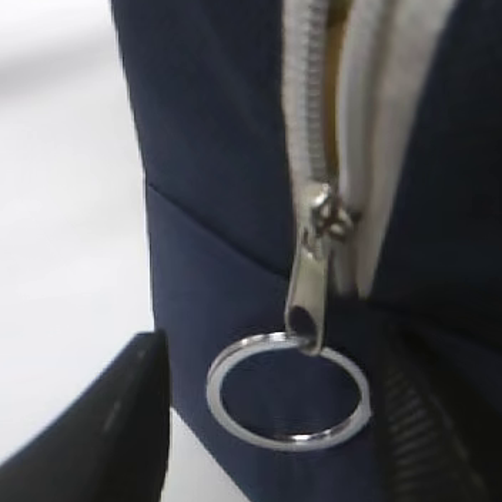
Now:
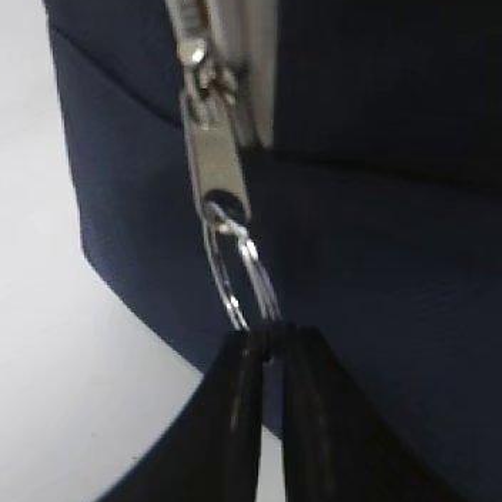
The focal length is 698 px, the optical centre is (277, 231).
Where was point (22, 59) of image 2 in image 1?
[106, 160]
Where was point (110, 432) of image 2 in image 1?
out of view
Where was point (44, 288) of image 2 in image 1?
hidden
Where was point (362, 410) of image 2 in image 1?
on the gripper
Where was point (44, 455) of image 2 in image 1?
out of view
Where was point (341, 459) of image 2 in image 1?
on the gripper
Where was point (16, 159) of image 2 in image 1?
[96, 257]
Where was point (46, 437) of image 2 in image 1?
out of view
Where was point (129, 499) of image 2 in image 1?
on the gripper
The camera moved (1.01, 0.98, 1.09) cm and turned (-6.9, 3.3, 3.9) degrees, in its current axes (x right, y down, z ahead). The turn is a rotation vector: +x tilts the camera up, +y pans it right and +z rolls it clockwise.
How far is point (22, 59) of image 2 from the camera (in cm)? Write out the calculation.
Same point in image 1: (106, 160)
Lens distortion: small
Corrected for the turn = (106, 160) rotated by (6.9, -3.3, -3.9) degrees = (51, 85)
Parallax in x = 51 - 22 = 29 px
Pixels from centre = 51 - 277 = -226 px
Depth = (focal length · move right - pixels from centre · move ahead) / parallax = (698 · 1.01 - (-226) · 1.09) / 29 = (704.98 - (-246.34)) / 29 = 951.32 / 29 = 32.8 cm
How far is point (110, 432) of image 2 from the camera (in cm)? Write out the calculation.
Same point in image 1: out of view, so can't triangulate
Depth by eye ≈ 18.3 cm
